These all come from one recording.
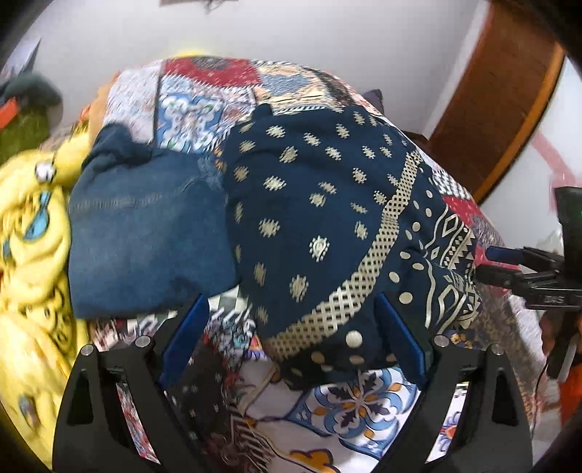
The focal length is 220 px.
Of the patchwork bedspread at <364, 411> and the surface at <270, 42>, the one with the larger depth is the surface at <270, 42>.
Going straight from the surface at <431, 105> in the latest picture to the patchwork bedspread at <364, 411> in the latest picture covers 2273 millimetres.
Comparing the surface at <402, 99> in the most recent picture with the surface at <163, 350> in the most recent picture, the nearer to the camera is the surface at <163, 350> in the most recent picture.
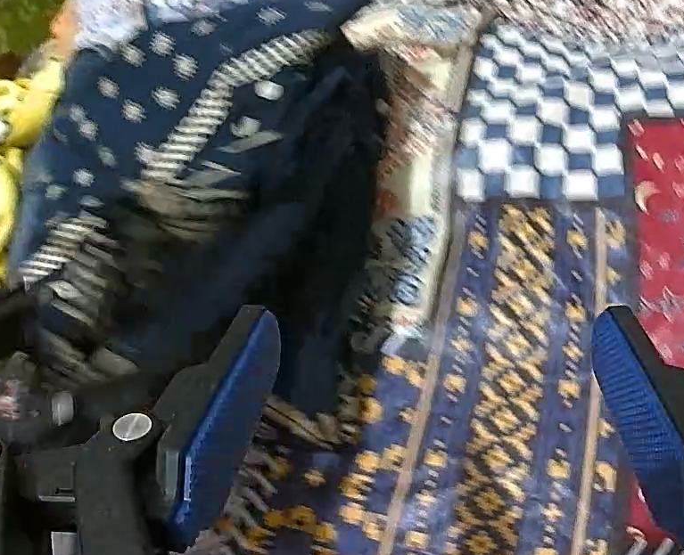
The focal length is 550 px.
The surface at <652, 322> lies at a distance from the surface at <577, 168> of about 88 millimetres.
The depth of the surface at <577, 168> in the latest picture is 246 millimetres.
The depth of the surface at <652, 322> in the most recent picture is 202 millimetres.
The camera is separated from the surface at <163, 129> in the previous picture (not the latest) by 308 millimetres.
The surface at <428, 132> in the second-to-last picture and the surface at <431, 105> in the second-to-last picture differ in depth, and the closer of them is the surface at <431, 105> in the second-to-last picture.
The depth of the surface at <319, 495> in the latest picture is 223 millimetres.
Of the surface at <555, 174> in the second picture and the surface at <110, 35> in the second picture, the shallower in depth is the surface at <555, 174> in the second picture.
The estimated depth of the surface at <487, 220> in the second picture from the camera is 256 millimetres.
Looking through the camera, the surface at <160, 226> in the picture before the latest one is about 215 millimetres away.
